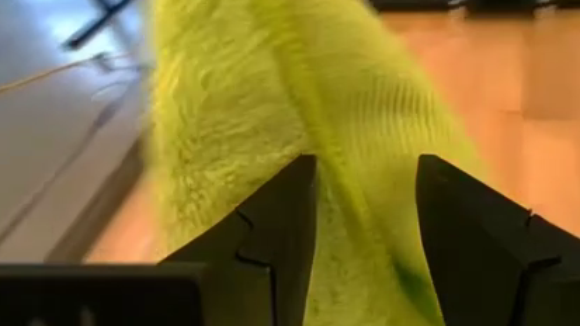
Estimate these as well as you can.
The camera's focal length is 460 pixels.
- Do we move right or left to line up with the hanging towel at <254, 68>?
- left
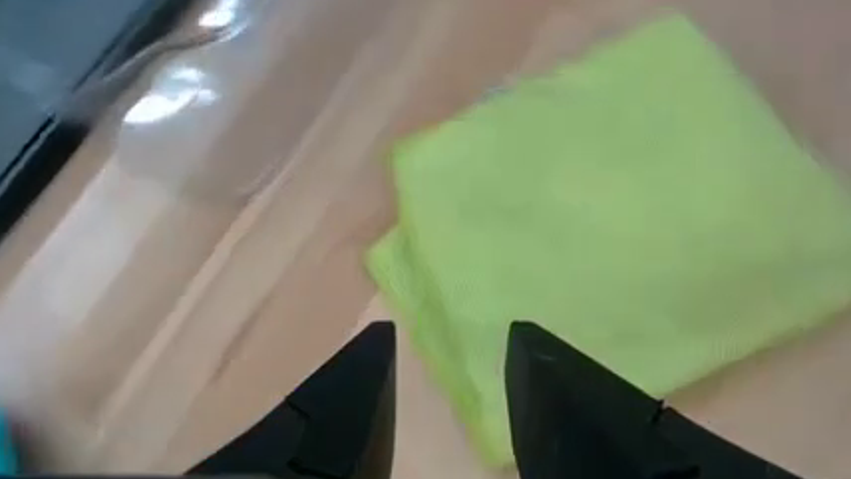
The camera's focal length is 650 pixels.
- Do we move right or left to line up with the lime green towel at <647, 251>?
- right
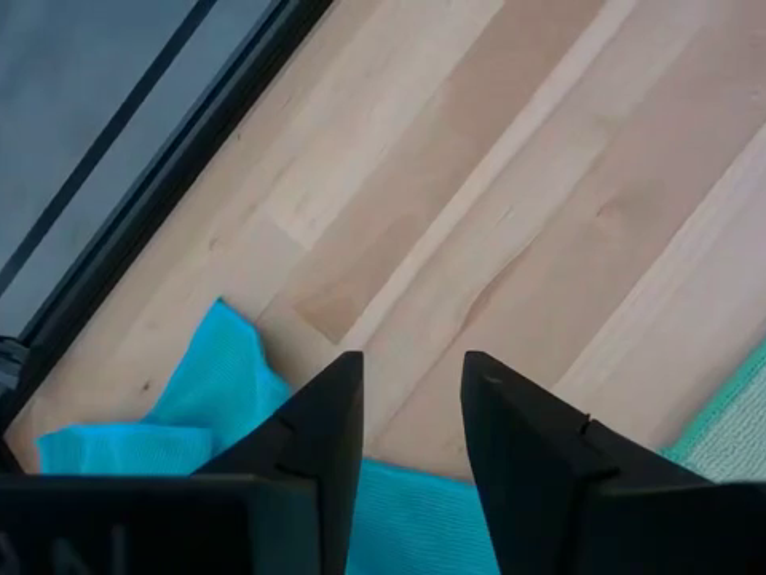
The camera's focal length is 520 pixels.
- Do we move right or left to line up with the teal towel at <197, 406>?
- left
